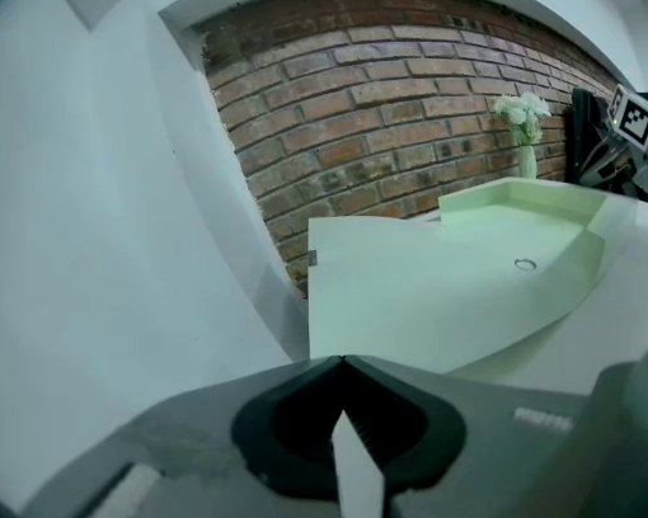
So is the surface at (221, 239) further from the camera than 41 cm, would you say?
nope
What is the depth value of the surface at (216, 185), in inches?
~12.5 in
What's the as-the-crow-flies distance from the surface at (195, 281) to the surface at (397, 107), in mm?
~544 mm
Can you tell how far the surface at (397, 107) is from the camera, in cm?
~37.3 cm
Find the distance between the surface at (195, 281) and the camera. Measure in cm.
~22.8 cm
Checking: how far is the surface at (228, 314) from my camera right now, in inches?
~10.5 in
